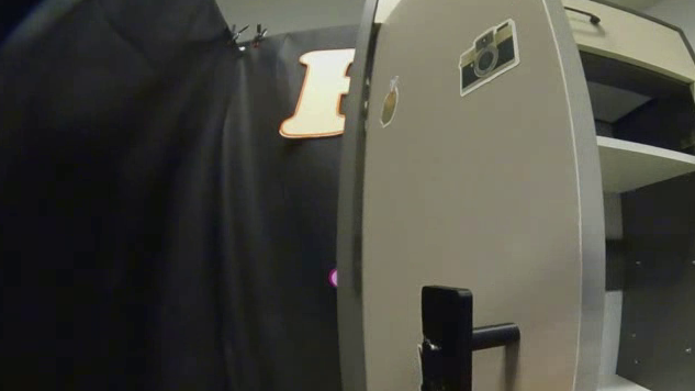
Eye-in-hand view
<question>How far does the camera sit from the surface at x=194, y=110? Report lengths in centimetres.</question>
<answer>~72.2 cm</answer>
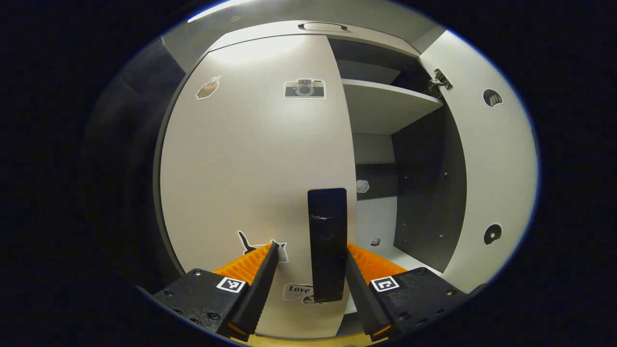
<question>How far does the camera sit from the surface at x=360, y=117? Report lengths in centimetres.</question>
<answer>~31.9 cm</answer>
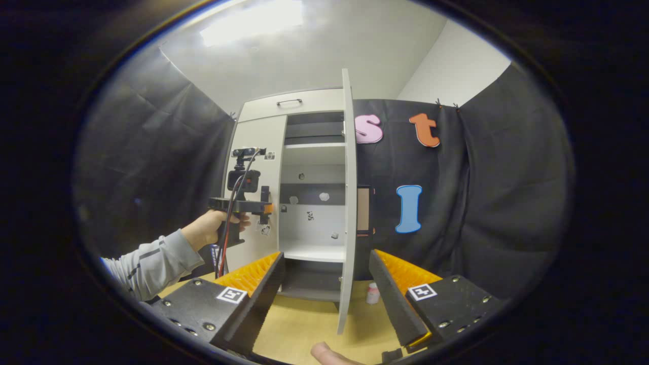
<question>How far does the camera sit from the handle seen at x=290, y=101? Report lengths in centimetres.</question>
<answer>~57.3 cm</answer>
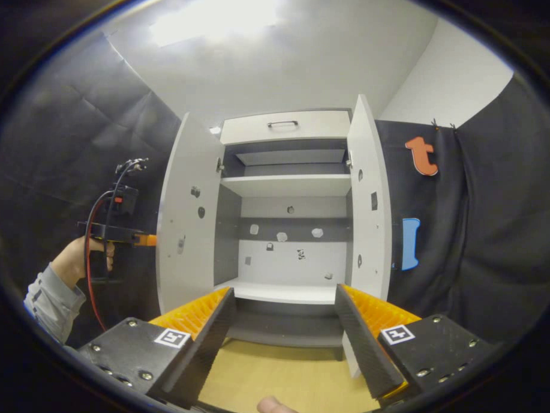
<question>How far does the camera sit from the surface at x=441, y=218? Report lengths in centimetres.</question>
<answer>~74.6 cm</answer>
